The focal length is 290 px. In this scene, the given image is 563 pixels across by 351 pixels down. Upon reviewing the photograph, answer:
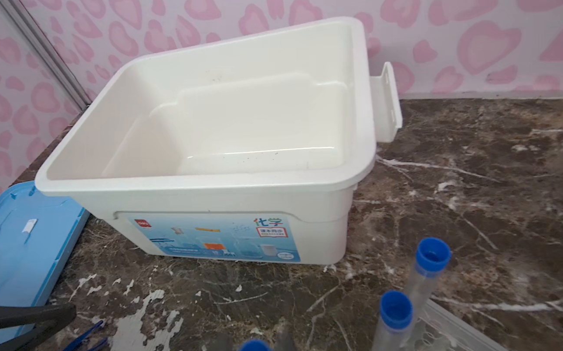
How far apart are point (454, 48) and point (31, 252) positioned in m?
0.73

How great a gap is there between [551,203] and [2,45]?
3.292 feet

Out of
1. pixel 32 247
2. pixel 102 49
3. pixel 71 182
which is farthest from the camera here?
pixel 102 49

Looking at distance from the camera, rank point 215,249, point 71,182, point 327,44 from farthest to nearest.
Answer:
point 327,44
point 215,249
point 71,182

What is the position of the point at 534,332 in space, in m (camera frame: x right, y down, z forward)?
(0.219, 0.130, 0.278)

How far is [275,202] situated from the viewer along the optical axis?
0.24 metres

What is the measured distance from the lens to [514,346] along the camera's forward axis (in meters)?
0.27

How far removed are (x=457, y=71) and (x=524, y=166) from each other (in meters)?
0.18

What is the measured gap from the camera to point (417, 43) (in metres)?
0.48

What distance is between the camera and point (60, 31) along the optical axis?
0.64 m

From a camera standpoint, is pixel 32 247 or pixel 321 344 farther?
pixel 32 247

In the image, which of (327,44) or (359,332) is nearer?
(359,332)

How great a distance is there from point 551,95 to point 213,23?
53.6 centimetres

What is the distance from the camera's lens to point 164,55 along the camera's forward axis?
0.39 meters

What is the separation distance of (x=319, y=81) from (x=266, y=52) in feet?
0.25

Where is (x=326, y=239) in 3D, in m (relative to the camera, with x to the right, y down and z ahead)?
(0.041, 0.058, 0.288)

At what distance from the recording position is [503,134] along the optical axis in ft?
1.39

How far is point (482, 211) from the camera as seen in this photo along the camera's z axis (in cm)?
35.8

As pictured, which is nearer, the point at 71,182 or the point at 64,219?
the point at 71,182

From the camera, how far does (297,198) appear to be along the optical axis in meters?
0.23

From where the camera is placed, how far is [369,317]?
1.001 ft

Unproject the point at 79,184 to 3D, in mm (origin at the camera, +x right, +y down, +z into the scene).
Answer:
(-187, 8, 251)

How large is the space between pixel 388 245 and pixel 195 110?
12.62 inches
